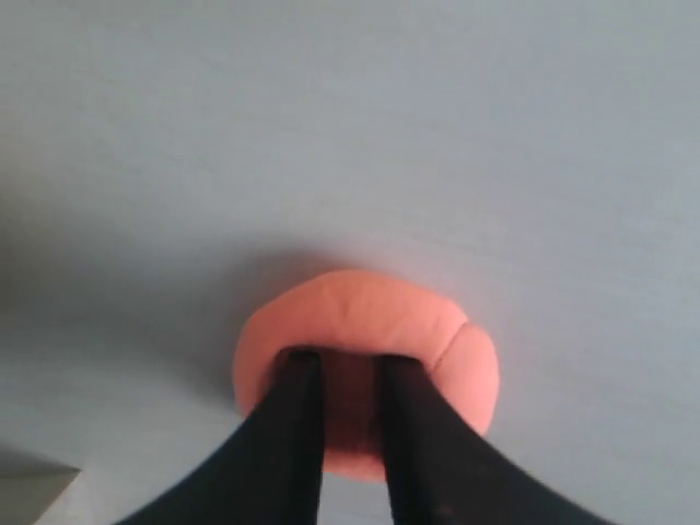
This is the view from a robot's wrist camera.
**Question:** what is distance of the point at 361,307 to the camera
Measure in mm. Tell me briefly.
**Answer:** About 113 mm.

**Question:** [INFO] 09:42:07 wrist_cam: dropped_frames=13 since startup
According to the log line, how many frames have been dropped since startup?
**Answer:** The log says 13 frames have been dropped since startup.

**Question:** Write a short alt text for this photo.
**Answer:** Dark gripper fingers reach over a soft-looking orange-pink object on a plain grey surface.

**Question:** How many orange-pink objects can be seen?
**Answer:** Just one

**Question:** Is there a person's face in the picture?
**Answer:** No, there is no face in view.

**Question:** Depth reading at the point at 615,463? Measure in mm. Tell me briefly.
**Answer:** Somewhere near 138 mm.

